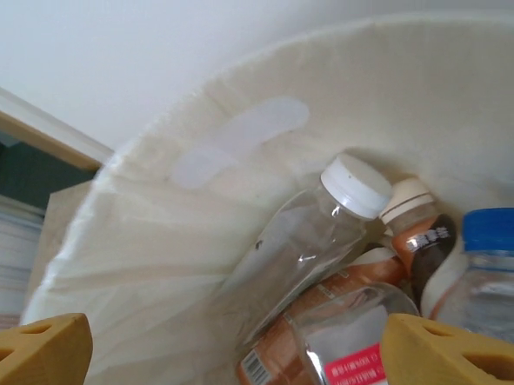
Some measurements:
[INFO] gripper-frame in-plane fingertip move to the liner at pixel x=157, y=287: 5.0 centimetres left, 7.2 centimetres down
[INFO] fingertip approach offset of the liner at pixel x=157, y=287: 10.3 centimetres
